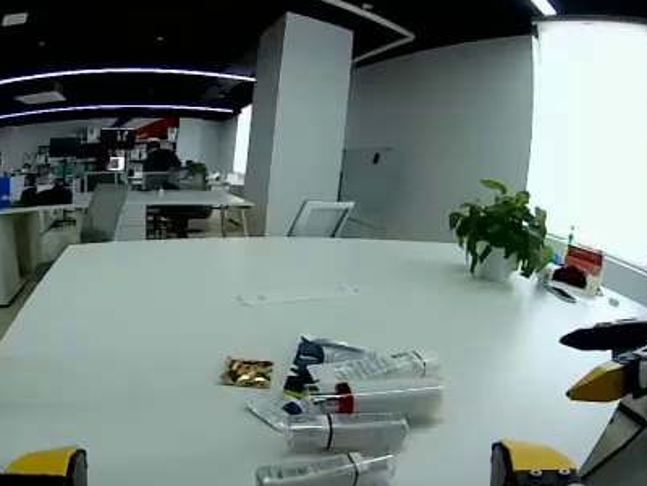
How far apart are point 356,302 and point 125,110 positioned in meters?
6.866

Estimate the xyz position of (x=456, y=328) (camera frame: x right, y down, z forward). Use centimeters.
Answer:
(27.7, 16.5, 64.7)

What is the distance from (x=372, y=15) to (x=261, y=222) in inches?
93.35

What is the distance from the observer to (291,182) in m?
3.126

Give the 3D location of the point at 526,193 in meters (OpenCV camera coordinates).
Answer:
(0.755, -0.208, 1.105)

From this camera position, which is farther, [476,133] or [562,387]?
[476,133]

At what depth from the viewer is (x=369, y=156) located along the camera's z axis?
13.056ft

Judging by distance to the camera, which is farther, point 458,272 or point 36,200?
point 36,200

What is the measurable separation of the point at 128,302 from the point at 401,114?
357.2 cm

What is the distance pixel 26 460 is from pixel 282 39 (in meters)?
3.373

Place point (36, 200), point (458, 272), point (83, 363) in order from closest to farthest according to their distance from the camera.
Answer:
point (83, 363) → point (458, 272) → point (36, 200)

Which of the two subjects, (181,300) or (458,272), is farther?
(458,272)

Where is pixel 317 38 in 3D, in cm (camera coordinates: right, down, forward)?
(-0.6, -200.1, 289.5)

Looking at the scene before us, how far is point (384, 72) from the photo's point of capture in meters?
3.748

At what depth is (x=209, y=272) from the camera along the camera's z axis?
79.4 centimetres

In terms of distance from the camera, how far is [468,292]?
0.903 meters

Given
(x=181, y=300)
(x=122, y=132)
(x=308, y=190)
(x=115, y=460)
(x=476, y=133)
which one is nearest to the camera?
(x=115, y=460)

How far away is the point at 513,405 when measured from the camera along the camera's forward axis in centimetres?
38.8

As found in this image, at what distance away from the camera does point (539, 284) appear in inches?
45.86

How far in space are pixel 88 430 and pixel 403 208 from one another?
3512 mm

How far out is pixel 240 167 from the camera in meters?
5.521

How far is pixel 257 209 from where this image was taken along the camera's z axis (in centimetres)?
321.4

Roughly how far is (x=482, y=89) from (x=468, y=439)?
10.318 ft
